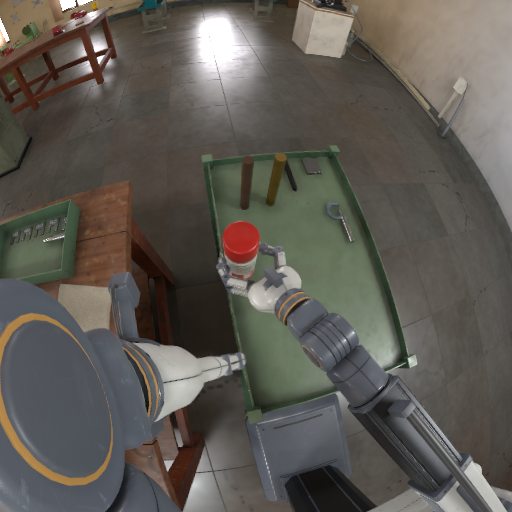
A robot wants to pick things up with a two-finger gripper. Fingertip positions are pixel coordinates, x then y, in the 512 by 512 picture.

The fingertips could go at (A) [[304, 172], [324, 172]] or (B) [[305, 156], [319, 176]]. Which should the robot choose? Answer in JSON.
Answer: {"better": "A", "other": "blocked"}

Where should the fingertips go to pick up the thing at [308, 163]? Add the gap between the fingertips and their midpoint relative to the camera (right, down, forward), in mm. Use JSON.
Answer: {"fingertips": [[301, 170], [320, 163]], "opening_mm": 77, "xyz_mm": [170, -274, 717]}

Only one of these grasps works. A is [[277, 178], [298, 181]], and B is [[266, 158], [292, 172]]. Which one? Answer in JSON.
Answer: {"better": "B", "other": "misses"}

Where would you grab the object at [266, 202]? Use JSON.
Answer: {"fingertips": [[268, 164], [288, 168]]}

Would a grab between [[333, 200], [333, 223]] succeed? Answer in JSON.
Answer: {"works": true}

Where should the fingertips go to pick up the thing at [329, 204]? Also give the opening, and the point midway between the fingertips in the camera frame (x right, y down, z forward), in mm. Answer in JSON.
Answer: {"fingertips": [[330, 223], [348, 221]], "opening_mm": 55, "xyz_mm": [230, -92, 650]}

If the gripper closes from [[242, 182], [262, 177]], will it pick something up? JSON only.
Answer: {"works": false, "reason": "misses"}

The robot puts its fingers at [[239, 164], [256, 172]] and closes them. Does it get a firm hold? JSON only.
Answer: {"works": true}

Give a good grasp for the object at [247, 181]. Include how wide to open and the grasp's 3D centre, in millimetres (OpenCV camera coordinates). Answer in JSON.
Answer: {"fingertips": [[237, 168], [258, 170]], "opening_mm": 45, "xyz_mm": [-18, -184, 507]}

